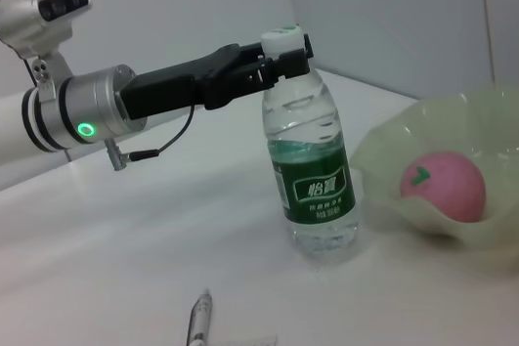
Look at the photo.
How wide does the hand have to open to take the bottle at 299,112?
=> 5.6 cm
